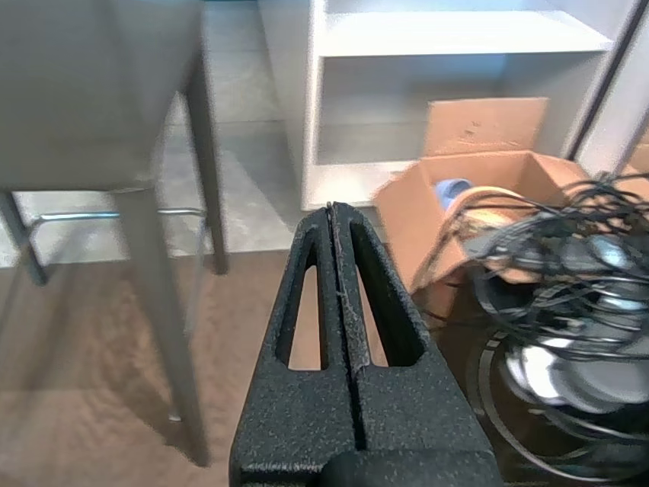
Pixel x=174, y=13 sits 621 millimeters from the camera.
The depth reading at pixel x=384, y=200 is 1045 millimeters.
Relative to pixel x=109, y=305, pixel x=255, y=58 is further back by 919 millimeters.
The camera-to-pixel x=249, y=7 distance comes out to 2307 millimeters.
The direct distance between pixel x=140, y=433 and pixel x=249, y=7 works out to 2092 millimeters.
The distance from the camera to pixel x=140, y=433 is 793 millimeters.
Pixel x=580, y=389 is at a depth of 582 millimeters.
